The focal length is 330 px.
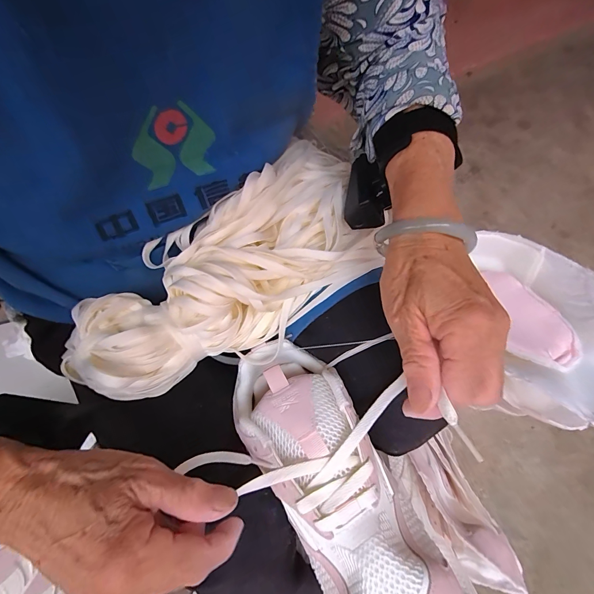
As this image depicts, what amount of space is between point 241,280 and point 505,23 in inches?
65.32

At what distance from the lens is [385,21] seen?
0.811 feet

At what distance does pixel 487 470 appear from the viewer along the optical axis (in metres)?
0.63

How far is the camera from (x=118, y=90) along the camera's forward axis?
0.684 feet

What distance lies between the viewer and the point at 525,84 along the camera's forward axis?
3.540 feet

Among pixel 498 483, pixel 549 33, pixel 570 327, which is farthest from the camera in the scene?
pixel 549 33

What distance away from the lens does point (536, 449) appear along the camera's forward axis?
0.65 meters

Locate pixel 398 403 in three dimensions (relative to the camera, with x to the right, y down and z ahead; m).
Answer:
(0.075, 0.079, 0.244)

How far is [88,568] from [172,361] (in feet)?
0.44

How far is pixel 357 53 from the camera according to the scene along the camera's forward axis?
0.888 ft

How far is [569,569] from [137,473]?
795mm

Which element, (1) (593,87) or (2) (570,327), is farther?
(1) (593,87)

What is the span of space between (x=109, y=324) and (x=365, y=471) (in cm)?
22.6

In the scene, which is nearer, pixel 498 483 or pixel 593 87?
pixel 498 483

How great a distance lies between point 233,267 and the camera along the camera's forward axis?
0.26 m

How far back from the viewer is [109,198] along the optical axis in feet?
0.82

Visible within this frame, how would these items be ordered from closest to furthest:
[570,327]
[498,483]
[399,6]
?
[399,6]
[570,327]
[498,483]

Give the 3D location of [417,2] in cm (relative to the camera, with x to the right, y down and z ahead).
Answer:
(8.9, -21.9, 24.5)

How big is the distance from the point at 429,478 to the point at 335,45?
413 millimetres

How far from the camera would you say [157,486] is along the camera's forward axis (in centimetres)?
18.8

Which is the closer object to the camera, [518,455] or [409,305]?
[409,305]

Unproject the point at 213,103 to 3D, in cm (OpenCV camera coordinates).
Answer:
(-6.4, -14.7, 25.1)

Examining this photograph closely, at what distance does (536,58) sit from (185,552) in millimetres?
1572
